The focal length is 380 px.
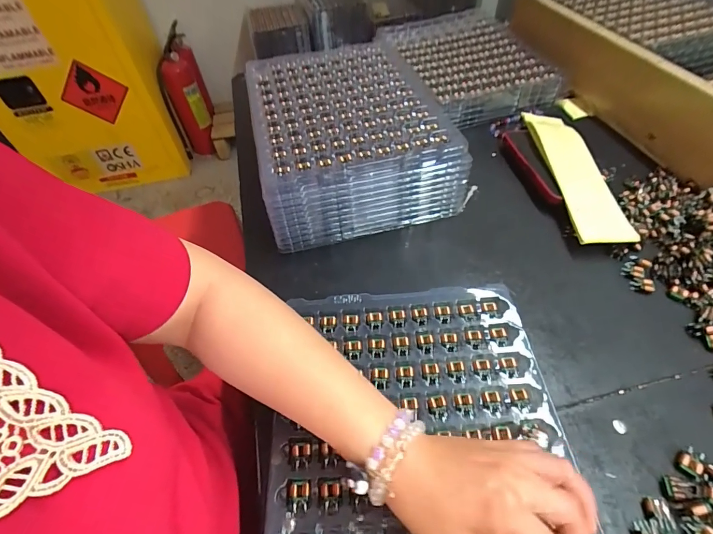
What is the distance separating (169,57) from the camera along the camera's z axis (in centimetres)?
170.4

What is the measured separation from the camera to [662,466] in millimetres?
297

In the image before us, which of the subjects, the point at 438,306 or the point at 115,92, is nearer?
the point at 438,306

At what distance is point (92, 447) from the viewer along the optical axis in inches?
6.86

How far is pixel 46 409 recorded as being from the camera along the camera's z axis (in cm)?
16.5

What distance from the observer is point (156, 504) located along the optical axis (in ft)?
0.688

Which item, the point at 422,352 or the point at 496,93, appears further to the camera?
the point at 496,93

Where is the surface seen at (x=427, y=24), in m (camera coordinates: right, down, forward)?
(0.148, -0.505, 0.785)

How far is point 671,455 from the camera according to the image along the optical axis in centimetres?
30.2

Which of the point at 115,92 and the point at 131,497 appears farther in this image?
the point at 115,92

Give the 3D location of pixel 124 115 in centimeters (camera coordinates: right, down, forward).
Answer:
(-97.4, -63.8, 158.4)

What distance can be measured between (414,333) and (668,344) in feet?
0.802

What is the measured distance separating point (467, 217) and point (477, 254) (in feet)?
0.175

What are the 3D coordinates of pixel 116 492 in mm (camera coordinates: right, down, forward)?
(-113, 107, 178)

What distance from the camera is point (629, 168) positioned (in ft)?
1.742

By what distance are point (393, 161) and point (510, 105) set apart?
0.319 meters

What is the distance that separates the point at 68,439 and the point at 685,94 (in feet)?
2.395

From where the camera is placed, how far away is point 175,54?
168.5 centimetres

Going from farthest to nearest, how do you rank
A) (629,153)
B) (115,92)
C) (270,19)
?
(270,19), (115,92), (629,153)

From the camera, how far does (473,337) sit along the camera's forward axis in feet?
1.213

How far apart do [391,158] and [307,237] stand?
0.139m

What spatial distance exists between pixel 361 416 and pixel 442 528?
7.7 centimetres

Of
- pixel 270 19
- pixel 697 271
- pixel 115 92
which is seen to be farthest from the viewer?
pixel 270 19
